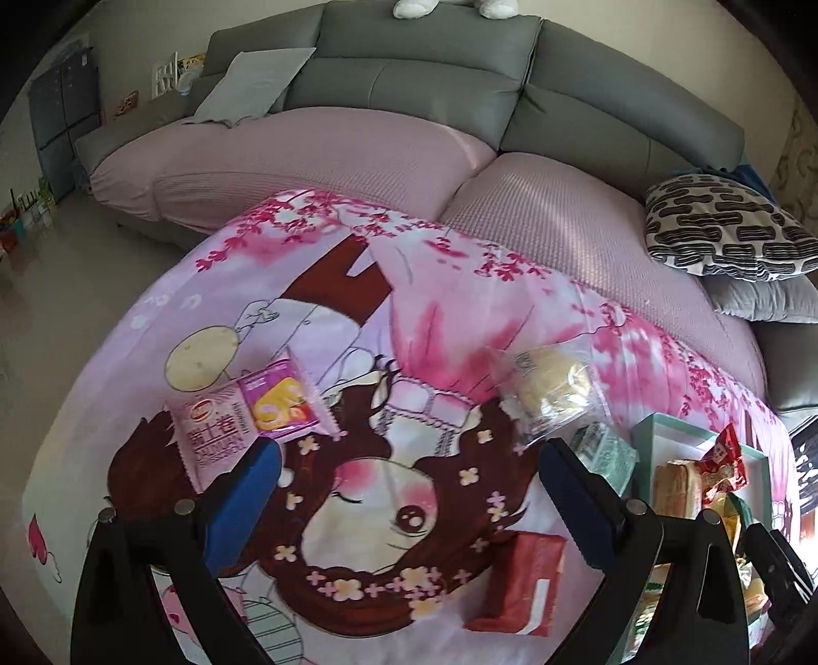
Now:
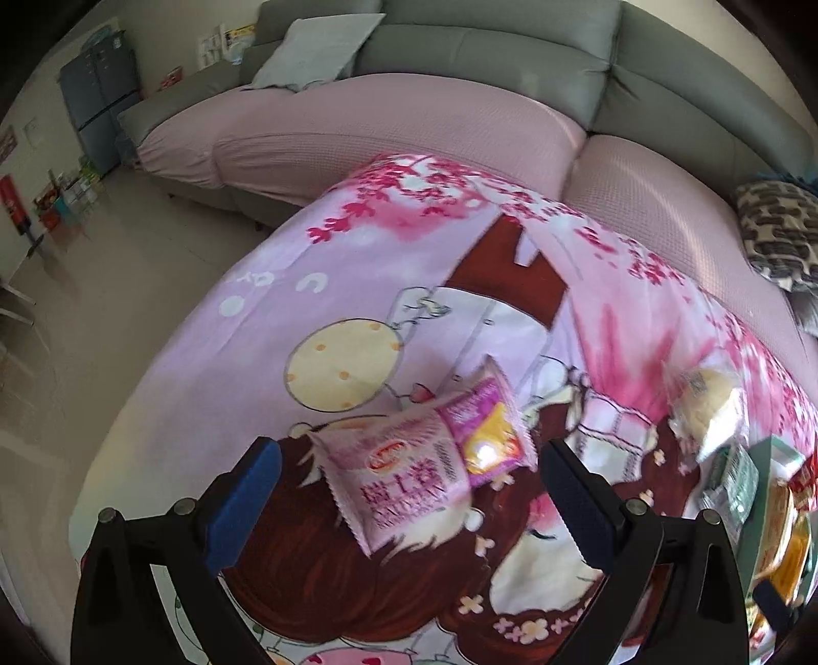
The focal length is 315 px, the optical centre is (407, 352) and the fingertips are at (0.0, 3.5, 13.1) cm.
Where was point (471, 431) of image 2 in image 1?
[259, 396]
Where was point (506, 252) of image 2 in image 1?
[341, 266]
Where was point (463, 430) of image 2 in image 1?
[253, 395]
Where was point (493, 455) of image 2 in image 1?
[279, 416]
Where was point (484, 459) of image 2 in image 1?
[271, 418]
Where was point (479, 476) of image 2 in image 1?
[268, 432]
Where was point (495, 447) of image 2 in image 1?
[281, 410]
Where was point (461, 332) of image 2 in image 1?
[284, 331]
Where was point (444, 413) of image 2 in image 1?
[241, 382]
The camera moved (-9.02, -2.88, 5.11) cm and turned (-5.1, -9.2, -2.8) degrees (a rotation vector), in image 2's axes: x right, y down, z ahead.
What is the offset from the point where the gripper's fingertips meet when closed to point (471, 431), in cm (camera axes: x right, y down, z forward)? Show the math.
In image 1: (259, 396)
Lens distortion: too large to triangulate
Estimated depth ~ 13.7 cm
Right of the camera ~ 2.9 cm
Down from the camera ~ 3.6 cm
From the fingertips = (right, down, depth) - fingertips = (2.9, 3.6, 13.7) - (0.0, 3.5, 13.1) = (2.9, 0.1, 0.6) cm
If I closed now, would that point be between the fingertips? maybe
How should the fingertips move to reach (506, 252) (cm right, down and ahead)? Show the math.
In image 1: (341, 266)
Lens distortion: too large to triangulate
Estimated depth ~ 23.3 cm
Right of the camera ~ 7.9 cm
Down from the camera ~ -8.0 cm
From the fingertips = (right, down, depth) - fingertips = (7.9, -8.0, 23.3) - (0.0, 3.5, 13.1) = (7.9, -11.5, 10.2) cm
If I closed now, would that point be between the fingertips? no
